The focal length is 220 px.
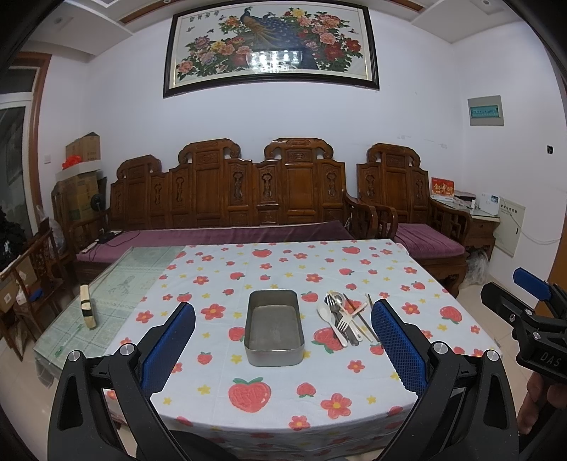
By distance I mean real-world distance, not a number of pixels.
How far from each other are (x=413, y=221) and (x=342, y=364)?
1621mm

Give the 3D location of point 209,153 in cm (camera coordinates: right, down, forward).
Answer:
(-57.7, -68.6, 153.8)

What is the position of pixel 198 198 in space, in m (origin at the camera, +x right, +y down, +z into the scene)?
(-0.661, -0.336, 1.596)

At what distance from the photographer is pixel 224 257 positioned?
0.88 m

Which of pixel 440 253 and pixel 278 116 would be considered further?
pixel 278 116

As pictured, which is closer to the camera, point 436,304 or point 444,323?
point 444,323

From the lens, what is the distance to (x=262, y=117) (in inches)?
58.36

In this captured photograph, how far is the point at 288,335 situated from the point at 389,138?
1735 millimetres

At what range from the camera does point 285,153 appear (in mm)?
1559

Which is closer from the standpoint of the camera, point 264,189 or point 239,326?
point 239,326

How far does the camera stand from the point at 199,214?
1609 millimetres

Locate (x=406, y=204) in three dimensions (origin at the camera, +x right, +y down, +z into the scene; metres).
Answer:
(1.044, -0.307, 1.608)

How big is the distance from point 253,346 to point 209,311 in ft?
0.60

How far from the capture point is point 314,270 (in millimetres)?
765

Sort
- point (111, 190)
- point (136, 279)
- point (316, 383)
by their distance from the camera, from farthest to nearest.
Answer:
point (111, 190) → point (136, 279) → point (316, 383)

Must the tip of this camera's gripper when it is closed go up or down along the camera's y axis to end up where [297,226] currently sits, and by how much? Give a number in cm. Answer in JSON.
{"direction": "up", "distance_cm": 13.8}

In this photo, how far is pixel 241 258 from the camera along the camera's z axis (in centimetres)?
86.9

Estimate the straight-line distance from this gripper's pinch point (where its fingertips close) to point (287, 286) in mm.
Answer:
560

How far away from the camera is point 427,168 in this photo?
1.56 metres

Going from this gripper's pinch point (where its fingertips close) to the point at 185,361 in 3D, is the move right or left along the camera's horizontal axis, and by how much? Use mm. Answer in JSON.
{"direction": "left", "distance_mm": 215}

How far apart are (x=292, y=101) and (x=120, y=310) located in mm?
1694

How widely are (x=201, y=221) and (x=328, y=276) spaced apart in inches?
47.95

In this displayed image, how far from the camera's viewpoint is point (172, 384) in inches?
13.03

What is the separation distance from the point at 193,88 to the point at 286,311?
5.915ft

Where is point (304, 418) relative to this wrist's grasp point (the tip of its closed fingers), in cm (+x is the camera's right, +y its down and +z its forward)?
(3.7, 27.1, 15.2)

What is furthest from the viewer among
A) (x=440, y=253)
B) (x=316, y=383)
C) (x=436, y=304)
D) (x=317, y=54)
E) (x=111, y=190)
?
(x=111, y=190)

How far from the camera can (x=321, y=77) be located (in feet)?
4.43
